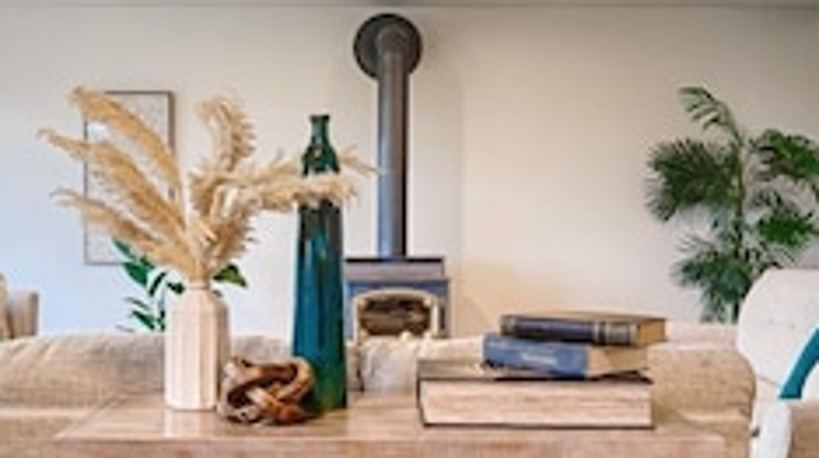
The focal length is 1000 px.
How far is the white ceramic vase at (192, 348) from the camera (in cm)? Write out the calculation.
Endpoints: (196, 284), (196, 412)
Physical span ≈ 20.3 cm
Span in pixels = 412 - 284 = 128 px
Depth = focal length × physical span / span in pixels = 1000 × 20.3 / 128 = 158.6 cm
